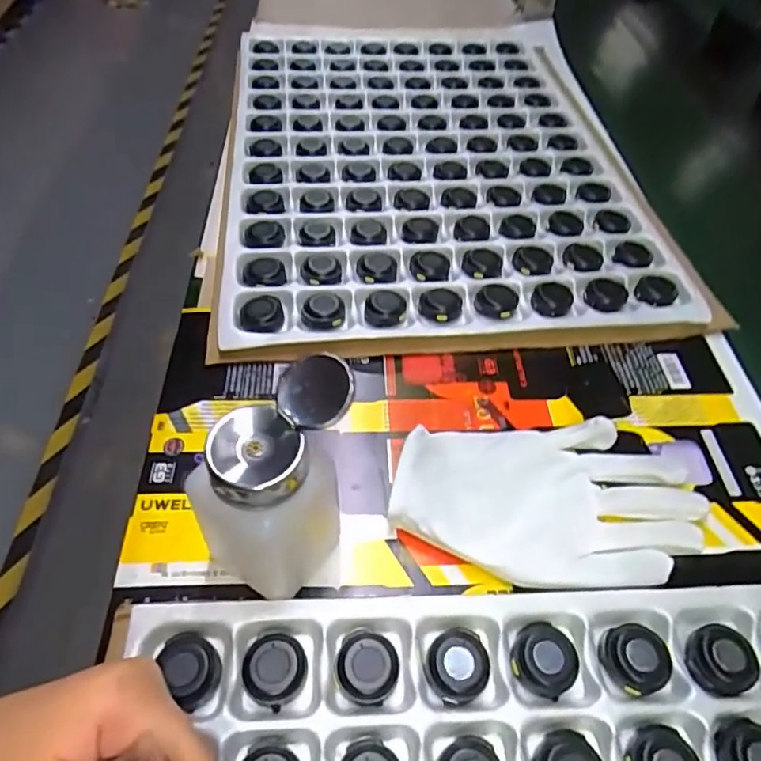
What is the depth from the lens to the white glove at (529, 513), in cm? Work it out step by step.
Opposite edges: (389, 503), (709, 503)
Actual size across the line of sight ≈ 17.9 cm
Apparent size = 709 − 389 = 320 px
Focal length ≈ 560 px
Distance from the camera = focal length × actual size / apparent size = 560 × 17.9 / 320 = 31.3 cm
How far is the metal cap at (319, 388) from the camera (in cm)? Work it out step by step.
Opposite edges: (276, 392), (354, 392)
Actual size across the line of sight ≈ 3.3 cm
Apparent size = 354 − 276 = 78 px
Distance from the camera = focal length × actual size / apparent size = 560 × 3.3 / 78 = 23.7 cm
